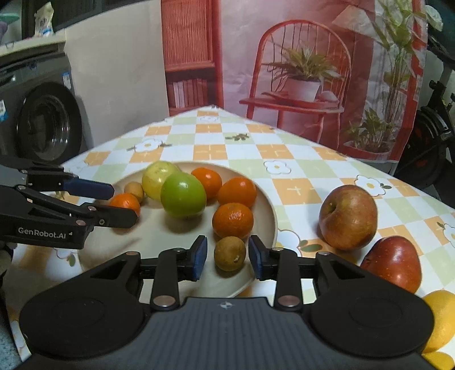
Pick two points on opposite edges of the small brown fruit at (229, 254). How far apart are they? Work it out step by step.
True size ≈ 3.0 cm
Opposite edges: (229, 236), (229, 273)
Apparent size = 273 − 236 = 37 px
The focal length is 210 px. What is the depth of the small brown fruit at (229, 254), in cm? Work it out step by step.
Depth = focal length × true size ÷ apparent size = 210 × 3.0 ÷ 37 = 17.0 cm
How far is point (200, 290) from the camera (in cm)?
15.5
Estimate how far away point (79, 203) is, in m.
0.243
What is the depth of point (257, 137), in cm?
39.8
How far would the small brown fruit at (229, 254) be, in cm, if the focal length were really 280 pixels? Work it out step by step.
Depth = focal length × true size ÷ apparent size = 280 × 3.0 ÷ 37 = 22.7 cm
